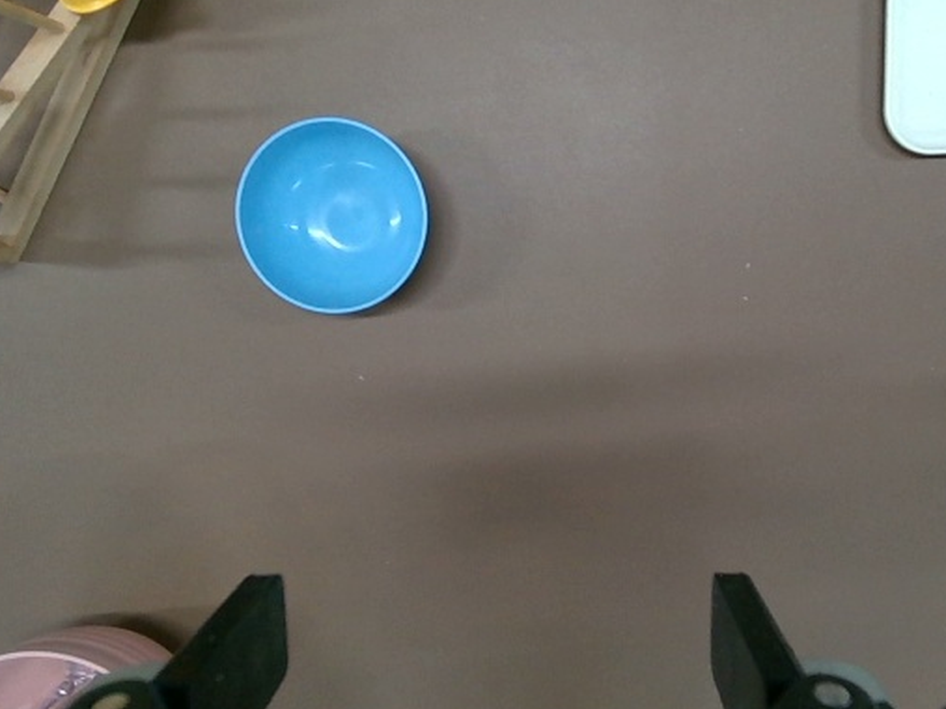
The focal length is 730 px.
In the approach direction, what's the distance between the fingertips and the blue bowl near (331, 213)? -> Estimated 0.383 meters.
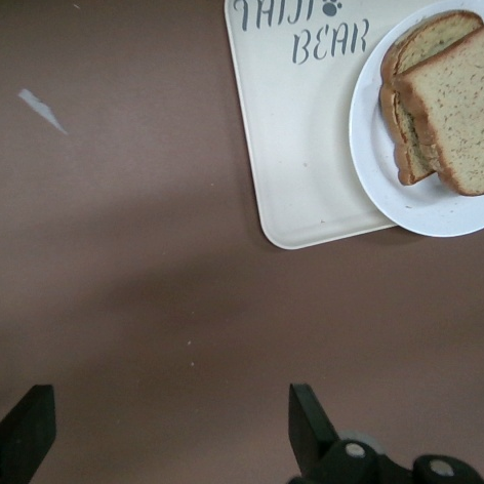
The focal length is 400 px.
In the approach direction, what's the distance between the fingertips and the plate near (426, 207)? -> Estimated 0.255 meters.
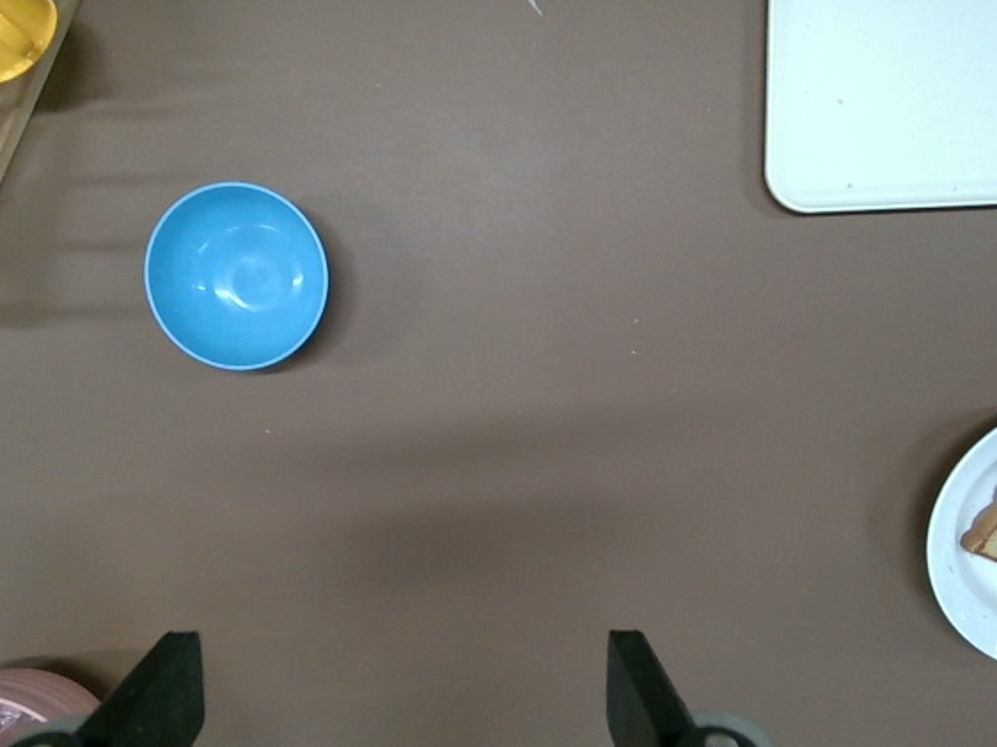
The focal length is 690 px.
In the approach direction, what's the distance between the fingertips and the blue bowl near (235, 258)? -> Estimated 0.378 meters.
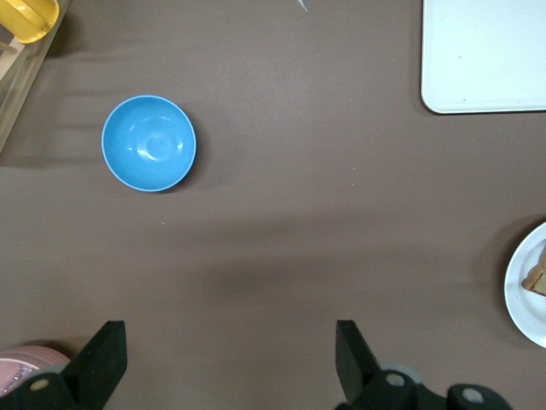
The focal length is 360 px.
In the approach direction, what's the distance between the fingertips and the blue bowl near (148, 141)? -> Estimated 0.382 meters.
